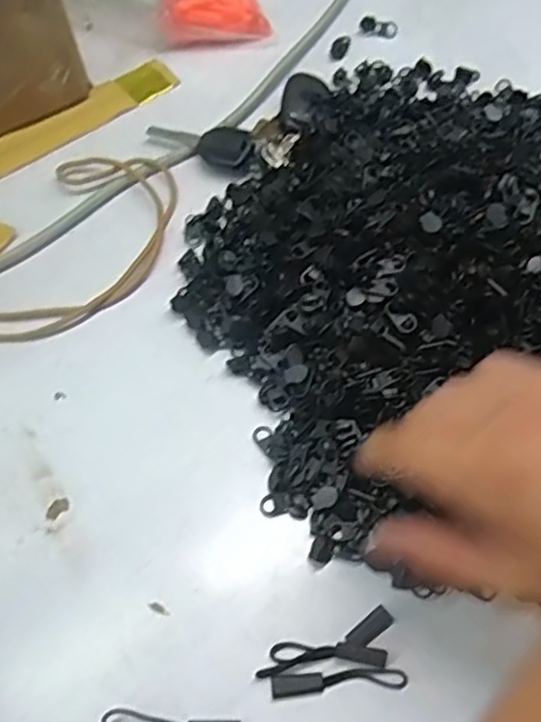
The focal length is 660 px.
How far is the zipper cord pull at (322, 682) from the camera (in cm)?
30.0
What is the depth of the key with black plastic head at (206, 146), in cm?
44.2
